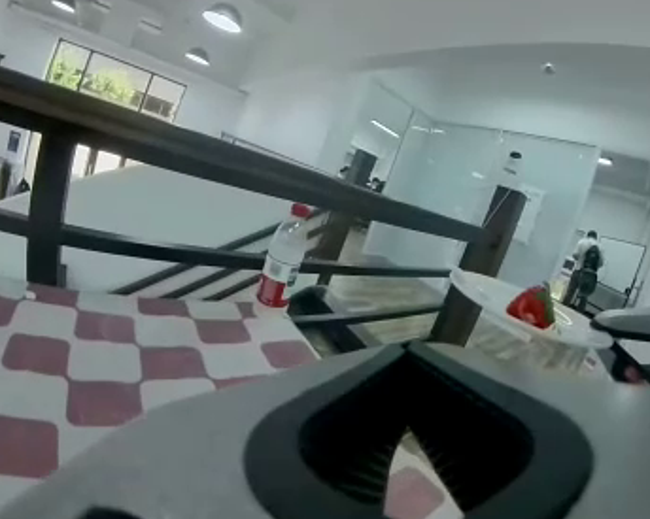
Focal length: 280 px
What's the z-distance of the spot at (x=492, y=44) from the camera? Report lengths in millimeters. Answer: approximately 1356 mm
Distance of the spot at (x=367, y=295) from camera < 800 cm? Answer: yes
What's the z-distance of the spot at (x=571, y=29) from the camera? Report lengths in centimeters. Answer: approximately 91.5 cm
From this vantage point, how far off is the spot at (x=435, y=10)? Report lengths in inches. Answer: approximately 68.8 in
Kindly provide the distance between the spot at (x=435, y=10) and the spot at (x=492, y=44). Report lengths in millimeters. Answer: approximately 817 mm
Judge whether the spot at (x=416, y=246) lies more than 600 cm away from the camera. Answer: no
